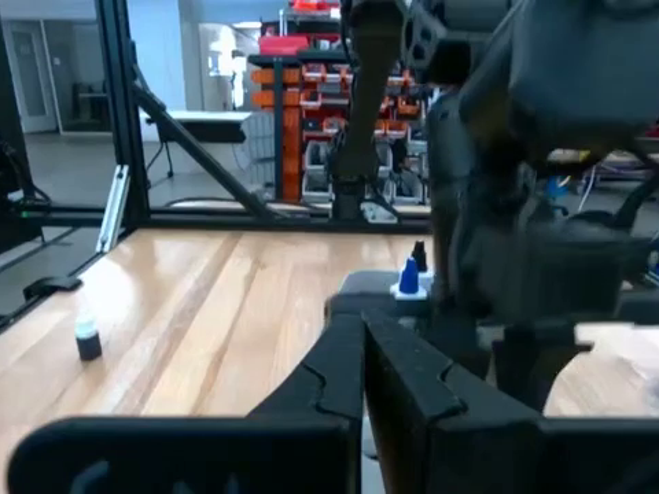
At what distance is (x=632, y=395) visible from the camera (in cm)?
37.4

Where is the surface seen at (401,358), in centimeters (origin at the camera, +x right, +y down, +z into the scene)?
(1.2, 1.9, 7.8)

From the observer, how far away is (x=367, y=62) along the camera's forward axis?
520 mm

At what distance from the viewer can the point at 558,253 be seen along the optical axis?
0.177m

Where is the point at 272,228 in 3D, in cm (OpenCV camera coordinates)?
(-9.6, -3.1, 74.7)

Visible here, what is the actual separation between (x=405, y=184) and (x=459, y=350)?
7.031 feet

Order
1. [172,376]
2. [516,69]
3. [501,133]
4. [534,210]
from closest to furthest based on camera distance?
1. [516,69]
2. [501,133]
3. [534,210]
4. [172,376]

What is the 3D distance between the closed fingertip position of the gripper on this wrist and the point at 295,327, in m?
0.362

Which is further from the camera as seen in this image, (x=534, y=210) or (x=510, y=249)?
(x=534, y=210)

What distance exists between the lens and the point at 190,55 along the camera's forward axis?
4.584 metres

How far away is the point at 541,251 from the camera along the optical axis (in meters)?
0.178

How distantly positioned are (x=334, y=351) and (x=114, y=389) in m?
0.348

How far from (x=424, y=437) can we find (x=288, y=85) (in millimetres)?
2498

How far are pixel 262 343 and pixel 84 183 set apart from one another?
3.535m

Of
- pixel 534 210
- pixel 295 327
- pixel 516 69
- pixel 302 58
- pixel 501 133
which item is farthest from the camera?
pixel 302 58

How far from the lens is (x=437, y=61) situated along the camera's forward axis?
0.770 feet

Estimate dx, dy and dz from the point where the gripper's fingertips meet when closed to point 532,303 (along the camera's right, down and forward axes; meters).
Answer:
(0.075, 0.004, 0.074)

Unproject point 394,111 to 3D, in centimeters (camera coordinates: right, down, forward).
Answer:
(32.0, -66.8, 220.9)

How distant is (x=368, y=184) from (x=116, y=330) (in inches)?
17.92

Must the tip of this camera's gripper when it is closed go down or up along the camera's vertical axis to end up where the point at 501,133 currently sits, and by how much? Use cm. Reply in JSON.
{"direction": "up", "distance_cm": 6.7}

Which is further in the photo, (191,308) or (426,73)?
(191,308)

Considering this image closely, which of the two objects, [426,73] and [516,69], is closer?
[516,69]

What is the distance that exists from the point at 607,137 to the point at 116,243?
0.663m

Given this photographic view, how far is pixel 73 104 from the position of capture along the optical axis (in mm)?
4554

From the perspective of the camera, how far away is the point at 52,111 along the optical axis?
4.543 meters

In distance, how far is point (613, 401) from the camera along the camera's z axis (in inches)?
14.42

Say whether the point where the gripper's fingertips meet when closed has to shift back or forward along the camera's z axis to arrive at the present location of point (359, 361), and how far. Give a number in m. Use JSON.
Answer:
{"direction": "back", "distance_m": 0.032}
